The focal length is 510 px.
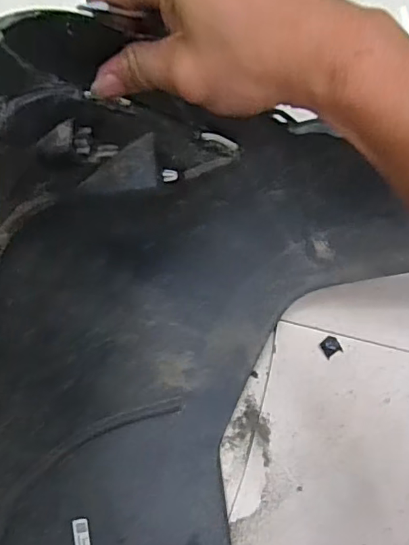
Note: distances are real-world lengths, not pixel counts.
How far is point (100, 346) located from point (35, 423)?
83mm

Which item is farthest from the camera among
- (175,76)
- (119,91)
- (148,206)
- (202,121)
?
(148,206)

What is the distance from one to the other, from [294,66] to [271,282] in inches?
9.30

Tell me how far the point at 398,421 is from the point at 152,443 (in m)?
0.237

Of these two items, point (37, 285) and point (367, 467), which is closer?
point (37, 285)

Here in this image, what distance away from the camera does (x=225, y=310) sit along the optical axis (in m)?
0.458

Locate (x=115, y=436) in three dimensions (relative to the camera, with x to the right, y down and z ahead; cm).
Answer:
(-8.1, 15.0, 44.5)

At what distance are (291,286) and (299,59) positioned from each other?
0.243 m

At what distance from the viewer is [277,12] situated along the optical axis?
243mm

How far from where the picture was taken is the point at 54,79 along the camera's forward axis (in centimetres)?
30.6

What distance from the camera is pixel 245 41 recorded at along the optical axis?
0.251 m

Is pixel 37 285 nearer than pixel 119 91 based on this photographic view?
No

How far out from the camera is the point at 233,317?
1.503 feet

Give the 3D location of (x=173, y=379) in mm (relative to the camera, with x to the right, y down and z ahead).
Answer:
(-29, 101, 460)

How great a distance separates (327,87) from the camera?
246 millimetres

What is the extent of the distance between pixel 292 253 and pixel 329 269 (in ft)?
0.119

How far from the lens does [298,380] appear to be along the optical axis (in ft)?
1.556

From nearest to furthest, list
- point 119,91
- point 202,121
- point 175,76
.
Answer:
point 175,76 → point 119,91 → point 202,121

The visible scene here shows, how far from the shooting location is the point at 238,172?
0.433 meters

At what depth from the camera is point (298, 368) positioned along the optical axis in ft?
1.562

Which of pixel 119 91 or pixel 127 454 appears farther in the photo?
pixel 127 454

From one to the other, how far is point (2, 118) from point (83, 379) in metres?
0.222

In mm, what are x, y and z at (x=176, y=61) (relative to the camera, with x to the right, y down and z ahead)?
(-13, -101, 271)
